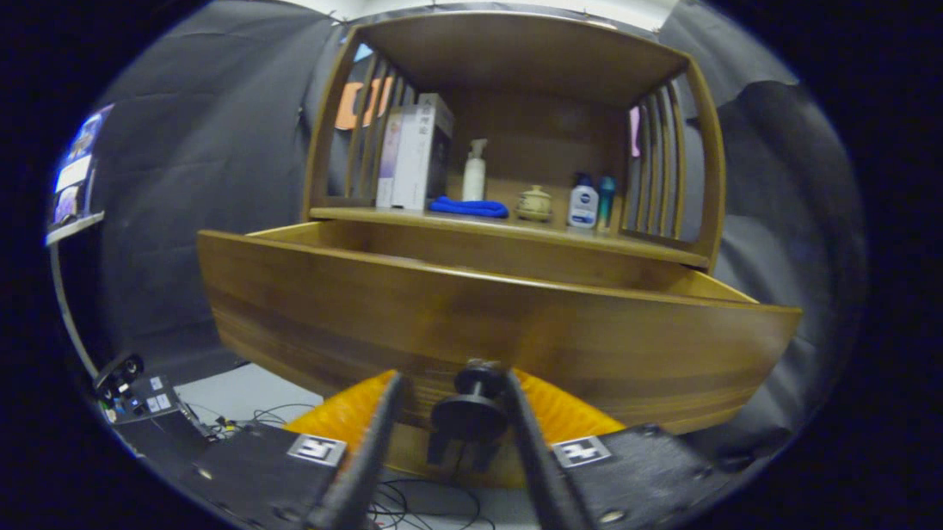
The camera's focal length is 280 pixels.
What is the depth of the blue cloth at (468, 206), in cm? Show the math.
Actual size ≈ 14.2 cm
Opposite edges: (431, 203), (507, 211)
Apparent size = sqrt((507 - 431)^2 + (211 - 203)^2) = 76 px
Depth = focal length * actual size / apparent size = 280 * 14.2 / 76 = 52.3 cm
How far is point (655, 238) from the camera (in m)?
0.392
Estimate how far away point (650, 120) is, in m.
0.379
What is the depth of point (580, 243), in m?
0.275
